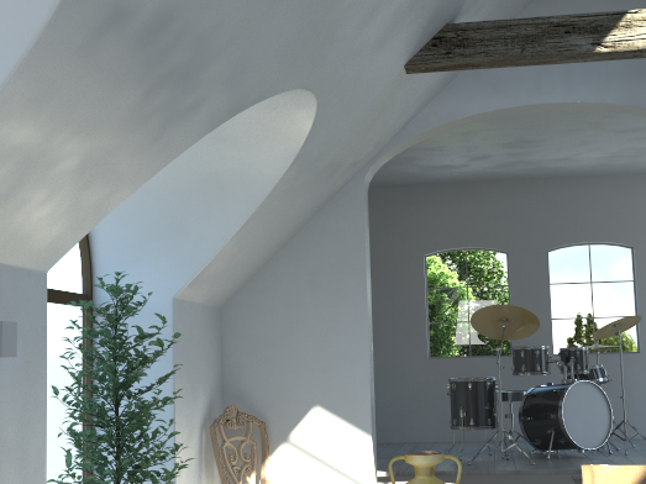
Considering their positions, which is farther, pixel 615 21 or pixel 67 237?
pixel 615 21

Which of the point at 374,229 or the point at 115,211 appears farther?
the point at 374,229

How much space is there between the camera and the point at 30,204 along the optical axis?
396 centimetres

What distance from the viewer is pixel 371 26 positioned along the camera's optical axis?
17.4 feet

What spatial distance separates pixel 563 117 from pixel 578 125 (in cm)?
37

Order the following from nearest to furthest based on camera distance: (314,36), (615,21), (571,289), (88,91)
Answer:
1. (88,91)
2. (314,36)
3. (615,21)
4. (571,289)

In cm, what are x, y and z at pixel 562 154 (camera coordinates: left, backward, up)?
(-243, -1111, 88)

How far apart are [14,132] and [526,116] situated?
21.3 feet

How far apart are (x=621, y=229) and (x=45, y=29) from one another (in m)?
10.1

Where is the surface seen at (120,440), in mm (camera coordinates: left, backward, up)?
(1061, -5741, -1037)

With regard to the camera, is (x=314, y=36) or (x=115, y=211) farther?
(x=115, y=211)

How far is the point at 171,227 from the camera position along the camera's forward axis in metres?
6.41

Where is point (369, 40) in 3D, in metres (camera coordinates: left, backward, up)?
(-0.23, -5.46, 1.01)

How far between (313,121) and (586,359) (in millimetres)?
5455

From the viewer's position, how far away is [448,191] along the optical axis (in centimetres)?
1264

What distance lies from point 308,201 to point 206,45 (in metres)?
3.13

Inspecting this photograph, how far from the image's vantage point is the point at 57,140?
12.2 ft

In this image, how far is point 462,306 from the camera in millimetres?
12580

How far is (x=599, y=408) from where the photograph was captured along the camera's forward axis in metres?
10.0

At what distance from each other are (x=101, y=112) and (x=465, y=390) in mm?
6843

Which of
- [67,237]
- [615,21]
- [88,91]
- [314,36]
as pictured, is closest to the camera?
[88,91]

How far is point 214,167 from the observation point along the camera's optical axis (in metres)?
6.18

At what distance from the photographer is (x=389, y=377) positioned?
12.5 metres
